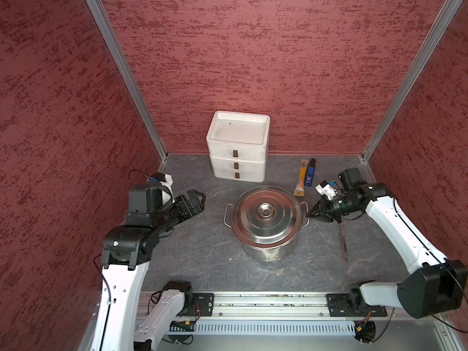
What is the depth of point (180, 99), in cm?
99.9
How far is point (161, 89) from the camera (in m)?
0.963
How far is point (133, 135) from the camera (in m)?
0.980
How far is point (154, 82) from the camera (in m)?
0.940
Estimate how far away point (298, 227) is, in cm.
74.1
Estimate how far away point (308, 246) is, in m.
0.897
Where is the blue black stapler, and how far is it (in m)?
(310, 173), 1.086 m
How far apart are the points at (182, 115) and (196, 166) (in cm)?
27.8
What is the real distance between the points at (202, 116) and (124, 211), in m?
0.561
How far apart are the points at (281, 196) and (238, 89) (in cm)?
51.9
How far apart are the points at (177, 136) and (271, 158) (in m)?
0.535
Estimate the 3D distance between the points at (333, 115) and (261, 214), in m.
0.654
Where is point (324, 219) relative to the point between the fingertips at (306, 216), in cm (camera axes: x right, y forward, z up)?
4.1, -6.5, 0.3
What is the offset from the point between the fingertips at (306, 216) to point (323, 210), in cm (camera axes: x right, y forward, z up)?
2.9, -9.2, 3.8
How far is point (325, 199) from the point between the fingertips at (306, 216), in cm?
10.7
